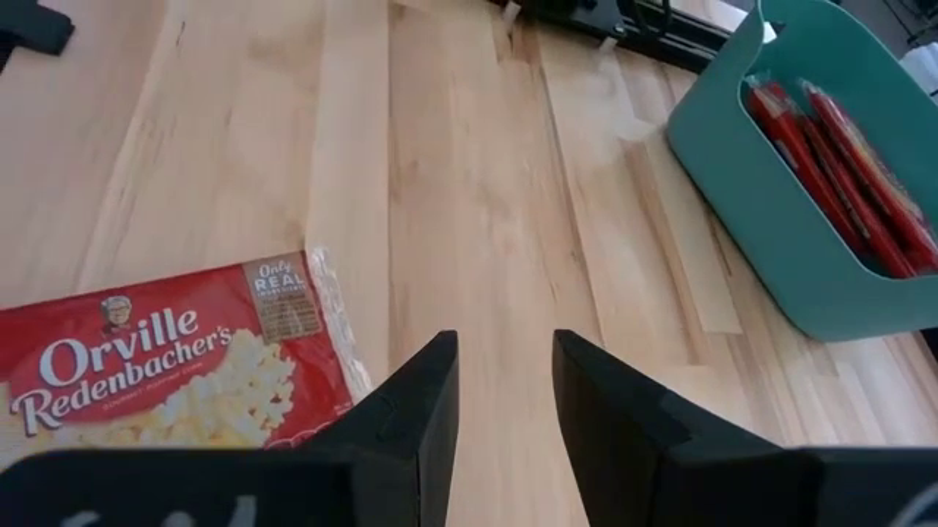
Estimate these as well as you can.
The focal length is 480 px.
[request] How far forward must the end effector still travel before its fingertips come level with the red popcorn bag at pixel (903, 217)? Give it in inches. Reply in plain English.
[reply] The gripper's remaining advance to be level with the red popcorn bag at pixel (903, 217) is 9.5 inches.
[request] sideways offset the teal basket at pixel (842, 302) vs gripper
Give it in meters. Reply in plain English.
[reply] Lining my fingers up with the teal basket at pixel (842, 302) takes a sideways move of 0.262 meters right.
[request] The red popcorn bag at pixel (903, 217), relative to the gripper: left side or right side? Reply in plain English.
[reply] In the photo, the red popcorn bag at pixel (903, 217) is found to the right of the gripper.
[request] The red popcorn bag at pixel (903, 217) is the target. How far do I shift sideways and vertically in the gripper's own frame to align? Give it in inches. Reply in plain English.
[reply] To line the gripper up with the red popcorn bag at pixel (903, 217) in its own frame, it should move 12.3 inches right and 1.2 inches down.
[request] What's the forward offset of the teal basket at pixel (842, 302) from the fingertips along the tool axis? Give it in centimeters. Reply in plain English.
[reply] Only counting the approach direction, the teal basket at pixel (842, 302) is forward of the fingertip plane by 21.3 centimeters.
